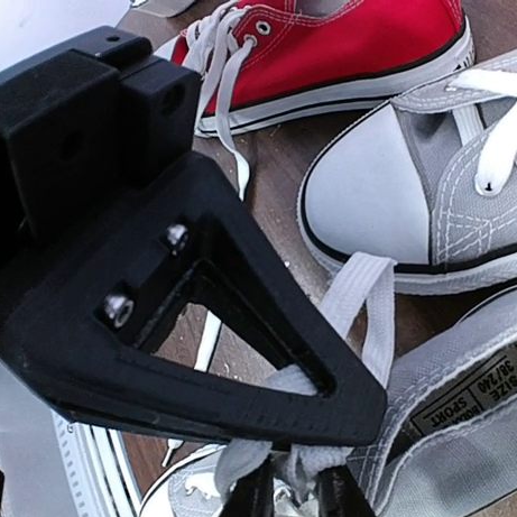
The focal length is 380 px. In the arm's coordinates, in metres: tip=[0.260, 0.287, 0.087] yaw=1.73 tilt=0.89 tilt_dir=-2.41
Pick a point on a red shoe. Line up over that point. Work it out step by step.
Red shoe: at (282, 61)
Where the gripper would land: (295, 470)
Error right in the picture ≈ -0.026 m
Error up in the picture ≈ 0.186 m
Picture right, in the arm's axes = (cos(yaw), sin(yaw)) = (cos(1.73), sin(1.73)) = (-0.159, 0.987)
Picture up, in the arm's axes = (-sin(yaw), cos(yaw)) = (-0.987, -0.159)
Move = error right · picture right + error up · picture up = -0.026 · (-0.159, 0.987) + 0.186 · (-0.987, -0.159) = (-0.179, -0.055) m
New position = tip + move = (0.260, 0.287) + (-0.179, -0.055) = (0.081, 0.232) m
Length of the move = √((-0.179)² + (-0.055)²) = 0.187 m
Lined up before the move (within 0.02 m)? 0.187 ≥ 0.02, so no
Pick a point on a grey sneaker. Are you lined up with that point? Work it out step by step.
Grey sneaker: at (471, 176)
Where the gripper would land: (295, 470)
Error right in the picture ≈ 0.052 m
Error up in the picture ≈ 0.085 m
Picture right, in the arm's axes = (cos(yaw), sin(yaw)) = (cos(1.73), sin(1.73)) = (-0.159, 0.987)
Picture up, in the arm's axes = (-sin(yaw), cos(yaw)) = (-0.987, -0.159)
Move = error right · picture right + error up · picture up = 0.052 · (-0.159, 0.987) + 0.085 · (-0.987, -0.159) = (-0.092, 0.038) m
New position = tip + move = (0.260, 0.287) + (-0.092, 0.038) = (0.168, 0.325) m
Length of the move = √((-0.092)² + 0.038²) = 0.100 m
Lined up (within 0.02 m)? 0.100 ≥ 0.02, so no
